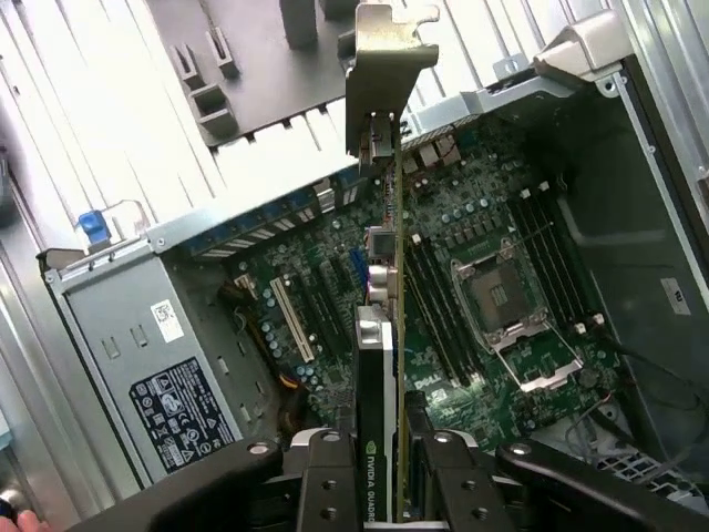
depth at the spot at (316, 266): 43.2 cm
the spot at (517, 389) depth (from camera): 44.1 cm
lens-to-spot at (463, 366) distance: 43.7 cm
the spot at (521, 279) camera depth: 43.8 cm
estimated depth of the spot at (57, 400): 44.4 cm
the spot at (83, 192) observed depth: 44.3 cm
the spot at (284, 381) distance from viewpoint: 40.2 cm
